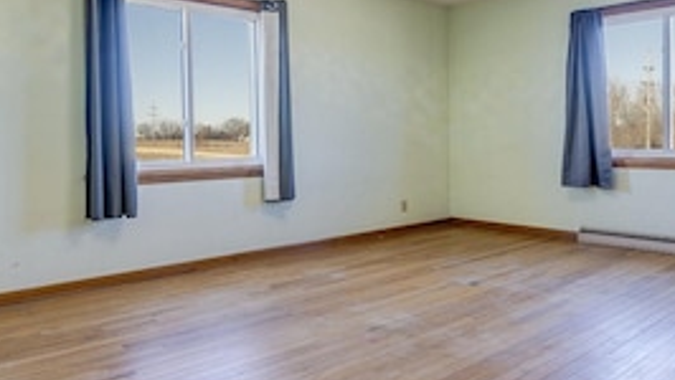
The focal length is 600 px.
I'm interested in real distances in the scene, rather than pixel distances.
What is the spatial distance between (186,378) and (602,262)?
3389mm

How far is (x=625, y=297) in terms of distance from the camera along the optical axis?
12.1 ft

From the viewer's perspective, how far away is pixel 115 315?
3.49 metres

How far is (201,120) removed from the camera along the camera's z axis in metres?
4.70

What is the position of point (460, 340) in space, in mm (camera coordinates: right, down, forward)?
(609, 725, 2989)

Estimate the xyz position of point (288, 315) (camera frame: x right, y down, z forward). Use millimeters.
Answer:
(-273, 691, 3442)

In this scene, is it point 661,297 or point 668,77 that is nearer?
point 661,297

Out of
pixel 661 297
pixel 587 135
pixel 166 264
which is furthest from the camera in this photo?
pixel 587 135

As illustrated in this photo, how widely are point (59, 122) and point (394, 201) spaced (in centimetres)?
327

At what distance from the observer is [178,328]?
10.7 feet

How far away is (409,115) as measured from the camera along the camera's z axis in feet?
20.1

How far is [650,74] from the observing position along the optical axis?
199 inches

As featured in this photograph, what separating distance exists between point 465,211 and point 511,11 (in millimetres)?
2155

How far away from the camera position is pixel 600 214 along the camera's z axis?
538 centimetres

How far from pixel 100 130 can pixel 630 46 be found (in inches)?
174

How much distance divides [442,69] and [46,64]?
404 cm

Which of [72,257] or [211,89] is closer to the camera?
[72,257]

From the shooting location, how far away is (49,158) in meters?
3.87

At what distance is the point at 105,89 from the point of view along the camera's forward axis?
3.90m

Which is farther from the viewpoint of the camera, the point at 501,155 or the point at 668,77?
the point at 501,155

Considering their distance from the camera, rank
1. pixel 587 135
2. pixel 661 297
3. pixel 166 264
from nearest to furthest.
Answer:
pixel 661 297, pixel 166 264, pixel 587 135

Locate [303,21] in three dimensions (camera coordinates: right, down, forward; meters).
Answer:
(-0.29, -1.50, 5.15)

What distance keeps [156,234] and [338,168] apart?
72.0 inches
